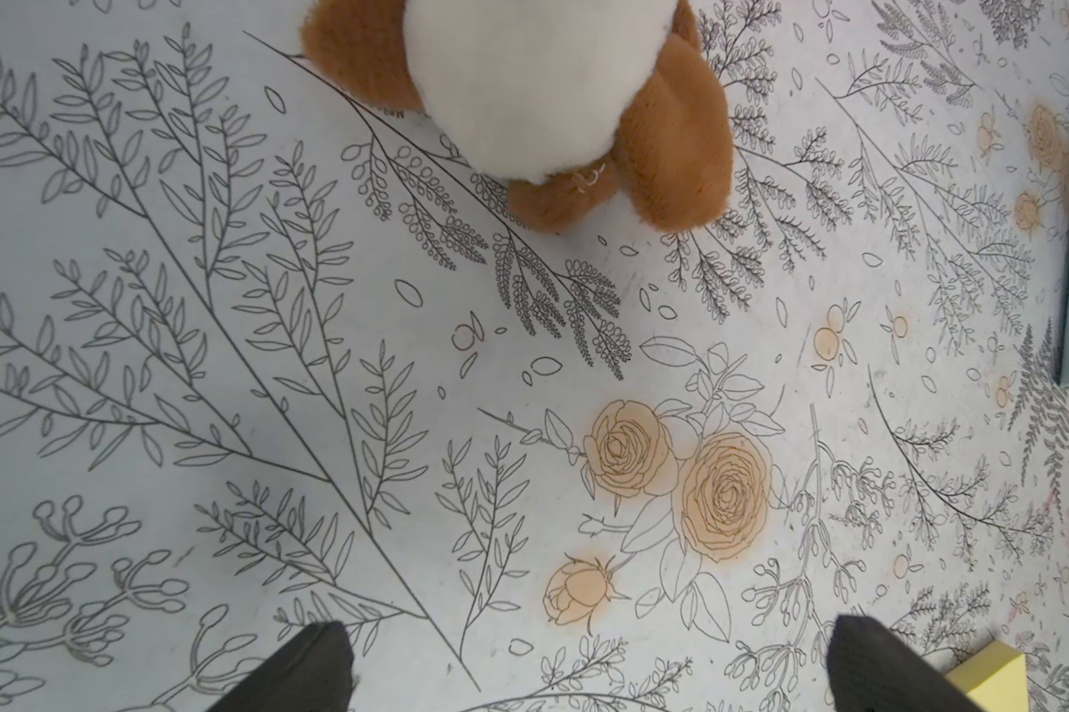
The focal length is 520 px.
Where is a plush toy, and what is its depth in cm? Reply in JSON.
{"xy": [534, 35], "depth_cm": 10.3}
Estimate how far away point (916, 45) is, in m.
0.209
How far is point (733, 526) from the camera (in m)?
0.168
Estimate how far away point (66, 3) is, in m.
0.100
